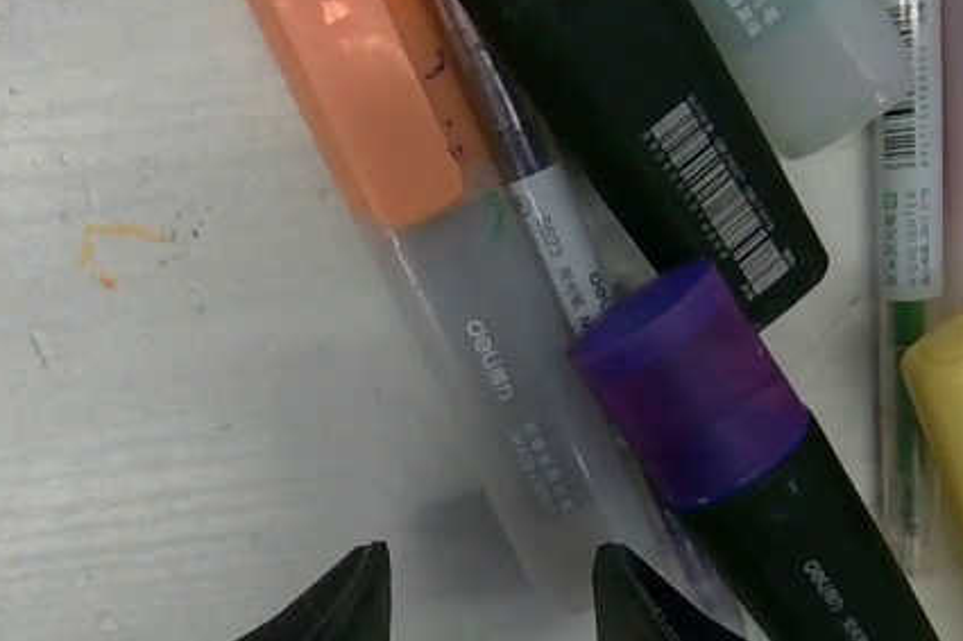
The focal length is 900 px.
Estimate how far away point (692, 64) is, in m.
0.127
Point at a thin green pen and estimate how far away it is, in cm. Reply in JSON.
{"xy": [907, 202], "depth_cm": 14.2}
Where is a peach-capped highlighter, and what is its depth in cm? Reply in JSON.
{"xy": [481, 383], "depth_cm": 15.0}
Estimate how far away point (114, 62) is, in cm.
13.9
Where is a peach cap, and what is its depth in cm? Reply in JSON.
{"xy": [356, 62], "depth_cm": 12.7}
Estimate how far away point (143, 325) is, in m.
0.151
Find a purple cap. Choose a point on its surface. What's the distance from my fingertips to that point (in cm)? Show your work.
Where the fingertips would meet: at (490, 527), depth: about 14.9 cm
Purple cap: at (685, 383), depth: about 13.5 cm
Ahead = object depth - fingertip depth = 13.5 - 14.9 = -1.4 cm
Right of the fingertips: about 3.0 cm
Down from the fingertips: about -2.3 cm
Total distance = sqrt(ahead^2 + right^2 + down^2) = sqrt((-1.4)^2 + 3.0^2 + (-2.3)^2) = 4.0 cm
